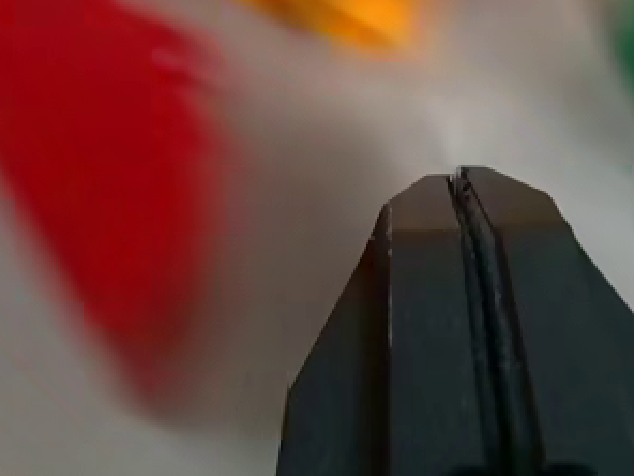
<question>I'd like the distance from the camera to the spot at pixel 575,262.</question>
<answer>7.2 centimeters</answer>
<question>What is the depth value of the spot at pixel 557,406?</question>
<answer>6.1 centimeters</answer>
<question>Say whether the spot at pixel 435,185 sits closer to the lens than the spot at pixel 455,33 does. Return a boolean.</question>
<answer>true</answer>
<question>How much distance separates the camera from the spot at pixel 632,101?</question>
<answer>12.2 centimeters</answer>
